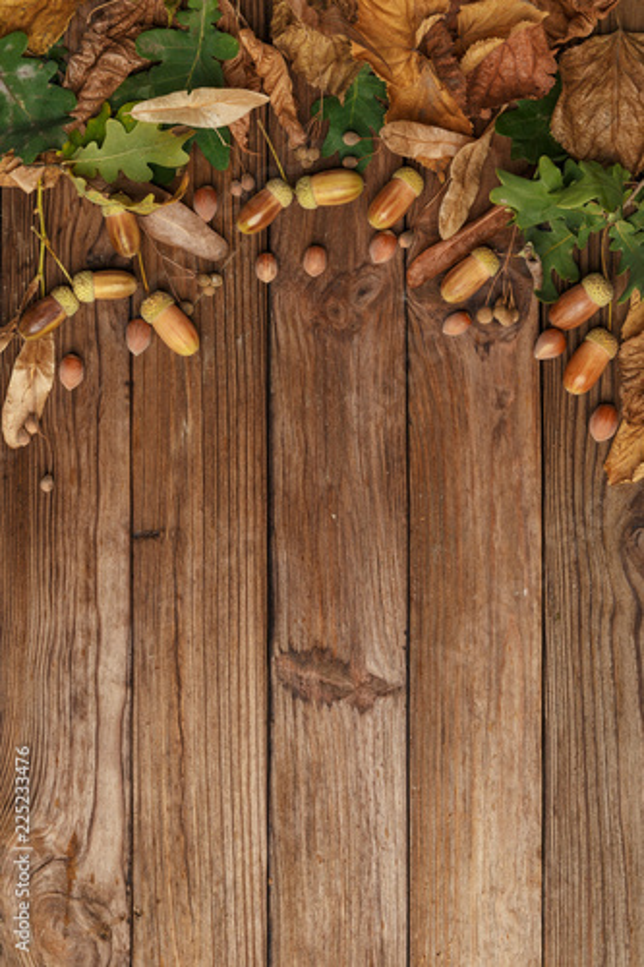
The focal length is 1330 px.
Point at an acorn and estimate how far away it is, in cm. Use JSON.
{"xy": [329, 188], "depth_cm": 67.0}
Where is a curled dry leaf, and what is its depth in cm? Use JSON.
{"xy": [200, 107], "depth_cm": 65.0}
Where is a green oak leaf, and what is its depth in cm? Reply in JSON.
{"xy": [130, 153], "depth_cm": 66.2}
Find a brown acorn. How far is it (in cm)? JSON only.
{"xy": [588, 360], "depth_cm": 66.5}
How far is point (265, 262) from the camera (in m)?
0.68
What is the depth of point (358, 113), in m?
0.66
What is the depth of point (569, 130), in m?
0.64
